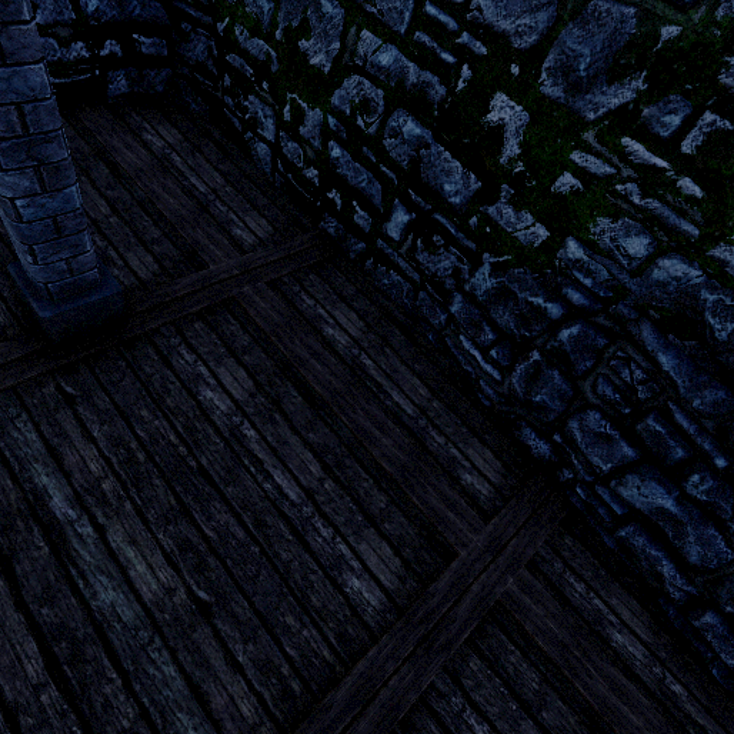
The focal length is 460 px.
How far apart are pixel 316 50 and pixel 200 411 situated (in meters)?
3.02

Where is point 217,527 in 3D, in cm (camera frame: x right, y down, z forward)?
(-93, 99, 272)

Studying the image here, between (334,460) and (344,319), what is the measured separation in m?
1.36

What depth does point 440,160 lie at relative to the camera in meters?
3.39

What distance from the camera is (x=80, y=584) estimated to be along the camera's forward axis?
234cm

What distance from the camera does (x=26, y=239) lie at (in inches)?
97.5

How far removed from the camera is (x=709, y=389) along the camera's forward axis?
274cm

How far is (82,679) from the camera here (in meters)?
2.12

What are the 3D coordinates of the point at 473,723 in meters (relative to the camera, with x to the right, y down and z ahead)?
(0.59, 1.99, 2.53)

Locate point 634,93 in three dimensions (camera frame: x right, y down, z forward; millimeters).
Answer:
(1344, -1382, 2468)

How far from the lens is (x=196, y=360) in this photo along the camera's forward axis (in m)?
3.37

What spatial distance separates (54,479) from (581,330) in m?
3.44

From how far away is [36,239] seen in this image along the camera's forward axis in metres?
2.50

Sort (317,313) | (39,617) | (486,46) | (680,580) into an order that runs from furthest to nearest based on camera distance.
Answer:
(317,313)
(680,580)
(486,46)
(39,617)

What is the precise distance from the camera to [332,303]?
13.5 ft

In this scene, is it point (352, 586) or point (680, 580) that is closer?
point (352, 586)

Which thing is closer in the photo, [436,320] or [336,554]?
[336,554]

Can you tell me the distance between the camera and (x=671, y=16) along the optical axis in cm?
226

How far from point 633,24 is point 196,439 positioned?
3307 millimetres

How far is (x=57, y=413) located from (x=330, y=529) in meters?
1.93

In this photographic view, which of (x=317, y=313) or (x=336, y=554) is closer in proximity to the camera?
(x=336, y=554)

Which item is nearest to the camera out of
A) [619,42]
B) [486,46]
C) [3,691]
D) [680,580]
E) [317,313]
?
[3,691]

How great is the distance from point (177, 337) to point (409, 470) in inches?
79.4
